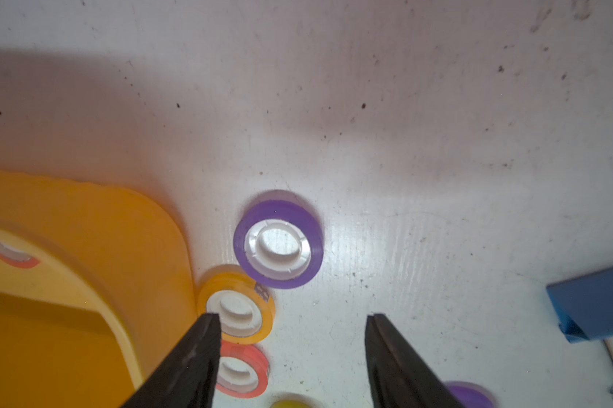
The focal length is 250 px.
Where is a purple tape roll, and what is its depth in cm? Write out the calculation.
Position in the image: (276, 270)
Opposite edges: (233, 244), (322, 244)
Apparent size = 322 - 233 = 89 px
Physical size ≈ 5.2 cm
Distance from the camera = focal length × physical size / apparent size = 250 × 5.2 / 89 = 14.6 cm
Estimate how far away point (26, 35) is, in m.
0.126
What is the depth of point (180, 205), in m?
0.149
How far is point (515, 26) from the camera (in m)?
0.096
